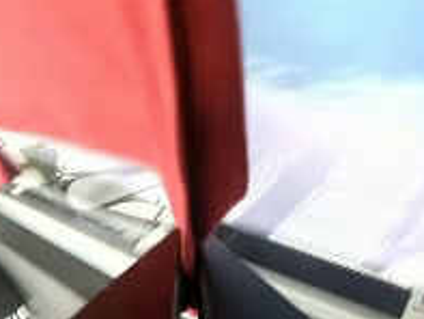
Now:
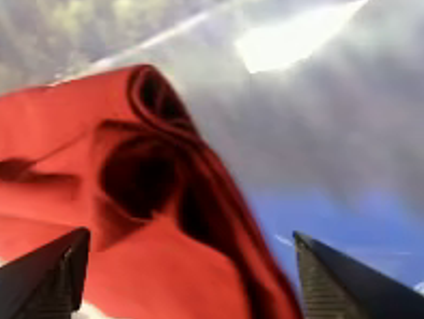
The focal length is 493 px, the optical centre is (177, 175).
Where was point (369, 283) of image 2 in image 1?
on the gripper
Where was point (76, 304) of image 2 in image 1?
on the gripper
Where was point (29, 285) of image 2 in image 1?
on the gripper
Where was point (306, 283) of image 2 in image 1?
on the gripper
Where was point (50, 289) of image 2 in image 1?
on the gripper
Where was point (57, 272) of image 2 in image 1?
on the gripper
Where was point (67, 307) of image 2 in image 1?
on the gripper
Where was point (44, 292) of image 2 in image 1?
on the gripper
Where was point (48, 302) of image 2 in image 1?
on the gripper
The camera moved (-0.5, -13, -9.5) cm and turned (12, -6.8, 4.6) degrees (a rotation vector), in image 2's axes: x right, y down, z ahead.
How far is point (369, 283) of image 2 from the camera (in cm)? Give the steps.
Same point in image 1: it moves with the camera, so can't triangulate
Depth ~ 11.9 cm
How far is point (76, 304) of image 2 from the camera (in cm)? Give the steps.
Same point in image 1: it moves with the camera, so can't triangulate
Depth ~ 15.7 cm
